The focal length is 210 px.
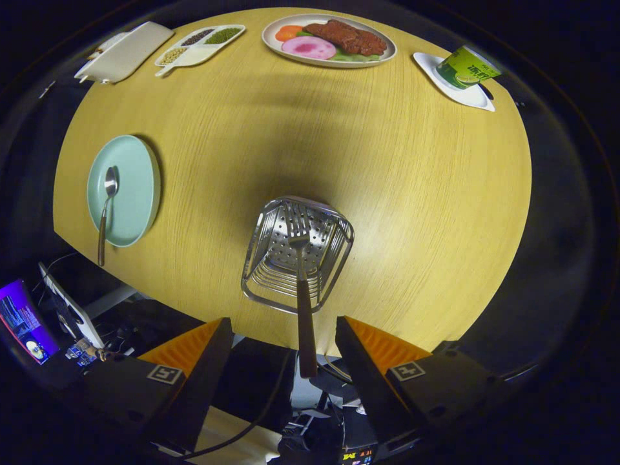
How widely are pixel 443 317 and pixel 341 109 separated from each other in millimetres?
396

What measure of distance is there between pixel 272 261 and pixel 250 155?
0.158 m

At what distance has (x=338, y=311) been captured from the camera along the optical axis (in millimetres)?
286

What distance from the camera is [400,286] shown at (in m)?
0.273

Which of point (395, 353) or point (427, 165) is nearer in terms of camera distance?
point (395, 353)

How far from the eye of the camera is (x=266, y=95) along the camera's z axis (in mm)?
224

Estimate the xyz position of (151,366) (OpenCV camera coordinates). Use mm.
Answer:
(-66, 66, 53)

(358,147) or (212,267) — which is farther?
(212,267)

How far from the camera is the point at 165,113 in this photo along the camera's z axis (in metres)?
0.228

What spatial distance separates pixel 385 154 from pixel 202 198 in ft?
0.811

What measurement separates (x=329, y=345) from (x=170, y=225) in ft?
1.099

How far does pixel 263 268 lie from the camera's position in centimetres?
25.6

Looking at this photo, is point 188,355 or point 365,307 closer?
point 188,355

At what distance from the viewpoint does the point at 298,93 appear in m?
0.223

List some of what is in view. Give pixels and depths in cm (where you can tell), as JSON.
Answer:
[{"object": "green plate", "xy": [137, 188], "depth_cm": 24.7}, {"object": "wire holder", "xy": [261, 270]}, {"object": "fork", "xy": [303, 284]}, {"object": "spoon", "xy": [106, 209], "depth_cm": 25.3}, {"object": "desk", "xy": [416, 212], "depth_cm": 24.9}]

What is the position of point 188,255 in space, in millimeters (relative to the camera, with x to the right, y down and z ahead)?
(-180, 38, 276)

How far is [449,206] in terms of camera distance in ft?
0.800

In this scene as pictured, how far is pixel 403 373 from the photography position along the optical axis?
0.063 meters
